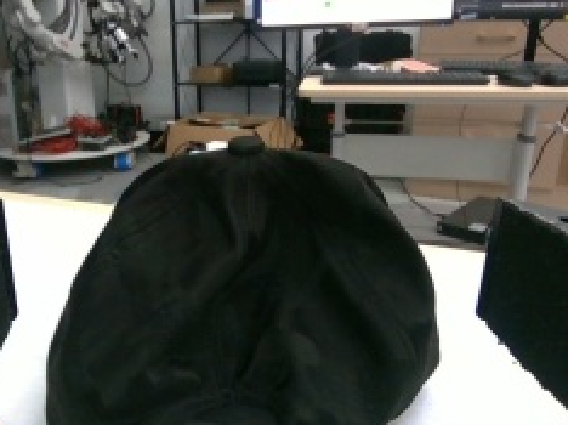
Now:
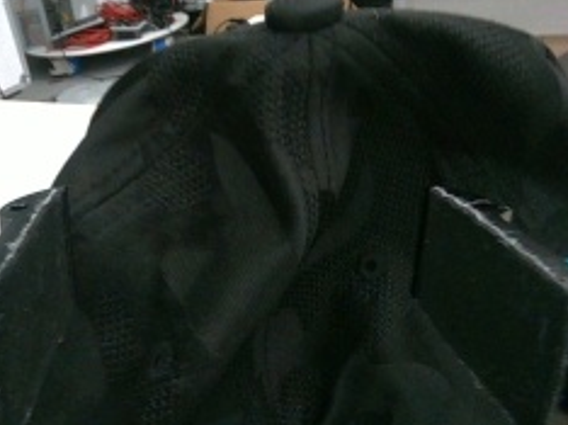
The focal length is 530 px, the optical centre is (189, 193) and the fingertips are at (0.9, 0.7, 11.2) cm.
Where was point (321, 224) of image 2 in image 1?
[250, 255]
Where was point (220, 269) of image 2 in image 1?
[197, 266]
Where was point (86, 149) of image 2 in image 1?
[125, 206]
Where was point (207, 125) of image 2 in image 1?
[196, 195]
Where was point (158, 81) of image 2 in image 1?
[171, 172]
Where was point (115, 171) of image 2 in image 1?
[145, 216]
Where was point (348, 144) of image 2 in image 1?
[265, 213]
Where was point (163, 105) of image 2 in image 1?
[172, 185]
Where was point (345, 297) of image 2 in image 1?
[262, 301]
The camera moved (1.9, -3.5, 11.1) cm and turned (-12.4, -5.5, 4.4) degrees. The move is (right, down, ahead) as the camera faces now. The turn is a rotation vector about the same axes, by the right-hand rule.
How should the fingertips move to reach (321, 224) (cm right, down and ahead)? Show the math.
Same point in image 1: (250, 255)
Lens distortion: small
With the camera's turn undone = (250, 255) rotated by (12.4, 5.5, -4.4) degrees = (303, 133)
Parallax in y = 133 − 224 = -91 px
Pixels from centre = 133 − 193 = -60 px
Depth = (focal length × move down − pixels from centre × move ahead) ÷ parallax = (530 × (-3.5) − (-60) × 11.1) ÷ (-91) = (-1855 − (-666)) ÷ (-91) = -1189 ÷ (-91) = 13.1 cm
Right of the camera = (x − centre x) × depth ÷ focal length = (321 − 189) × 13.1 ÷ 530 = 3.3 cm
Down from the camera = (y − centre y) × depth ÷ focal length = (224 − 193) × 13.1 ÷ 530 = 0.8 cm
From the fingertips = (right, down, depth) − fingertips = (3.3, 0.8, 13.1) − (0.9, 0.7, 11.2) = (2.4, 0.1, 1.9) cm
Between the fingers? no
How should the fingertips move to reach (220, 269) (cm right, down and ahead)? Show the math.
Same point in image 1: (197, 266)
Lens distortion: small
With the camera's turn undone = (197, 266) rotated by (12.4, 5.5, -4.4) degrees = (249, 148)
Parallax in y = 148 − 269 = -121 px
Pixels from centre = 148 − 193 = -45 px
Depth = (focal length × move down − pixels from centre × move ahead) ÷ parallax = (530 × (-3.5) − (-45) × 11.1) ÷ (-121) = (-1855 − (-499.5)) ÷ (-121) = -1355.5 ÷ (-121) = 11.2 cm
Right of the camera = (x − centre x) × depth ÷ focal length = (220 − 189) × 11.2 ÷ 530 = 0.7 cm
Down from the camera = (y − centre y) × depth ÷ focal length = (269 − 193) × 11.2 ÷ 530 = 1.6 cm
From the fingertips = (right, down, depth) − fingertips = (0.7, 1.6, 11.2) − (0.9, 0.7, 11.2) = (-0.2, 0.9, 0.0) cm
Between the fingers? yes
